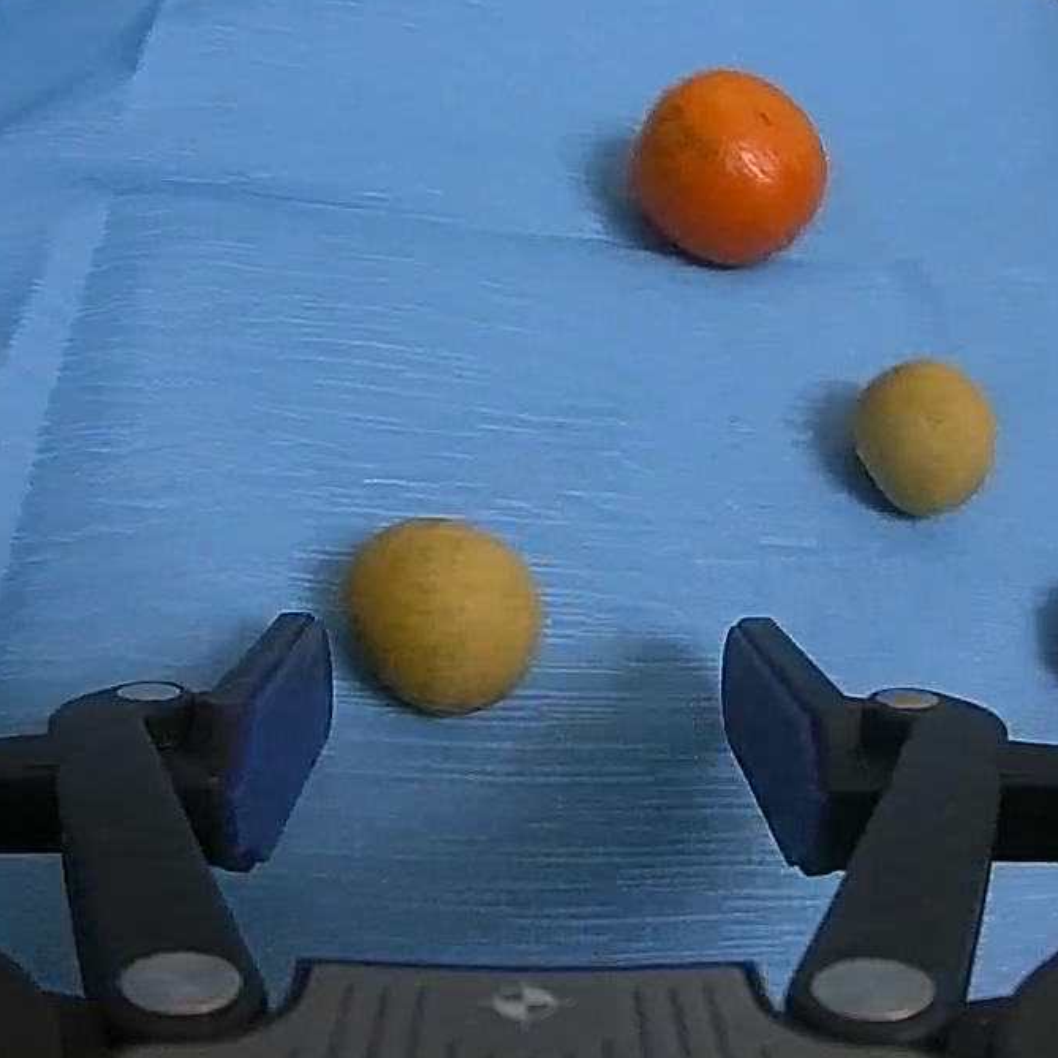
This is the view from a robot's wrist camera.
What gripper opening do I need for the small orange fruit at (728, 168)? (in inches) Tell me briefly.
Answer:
The span of the small orange fruit at (728, 168) from edge to edge is 1.5 in.
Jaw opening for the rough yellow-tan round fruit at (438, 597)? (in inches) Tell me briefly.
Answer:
Measured across, the rough yellow-tan round fruit at (438, 597) comes to 1.1 in.
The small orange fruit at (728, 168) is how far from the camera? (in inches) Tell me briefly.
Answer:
The range from the camera to the small orange fruit at (728, 168) is 8.7 in.
